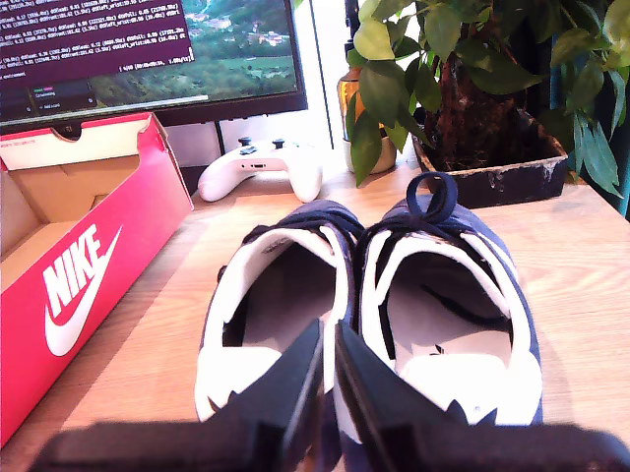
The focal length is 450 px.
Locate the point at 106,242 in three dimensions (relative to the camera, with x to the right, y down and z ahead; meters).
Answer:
(-0.170, 0.005, 0.357)

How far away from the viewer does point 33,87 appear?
472 mm

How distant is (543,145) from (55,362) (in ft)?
1.546

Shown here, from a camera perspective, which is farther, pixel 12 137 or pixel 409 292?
pixel 12 137

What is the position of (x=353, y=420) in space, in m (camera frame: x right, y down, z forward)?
(0.007, 0.039, 0.094)

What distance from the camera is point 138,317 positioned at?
1.238ft

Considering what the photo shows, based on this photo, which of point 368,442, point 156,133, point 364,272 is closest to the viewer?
point 368,442

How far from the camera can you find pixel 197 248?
1.516ft

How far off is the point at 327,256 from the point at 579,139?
325 millimetres

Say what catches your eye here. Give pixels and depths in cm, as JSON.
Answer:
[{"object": "blue shoes", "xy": [370, 315], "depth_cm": 21.7}]

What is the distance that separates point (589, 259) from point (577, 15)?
7.50 inches

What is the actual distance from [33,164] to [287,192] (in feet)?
0.936

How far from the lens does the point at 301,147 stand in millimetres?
529

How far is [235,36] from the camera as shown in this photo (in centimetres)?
41.0

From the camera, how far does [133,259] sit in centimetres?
39.4

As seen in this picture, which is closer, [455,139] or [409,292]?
[409,292]

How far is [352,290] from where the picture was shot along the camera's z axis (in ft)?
0.775

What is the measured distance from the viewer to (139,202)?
39.3 centimetres
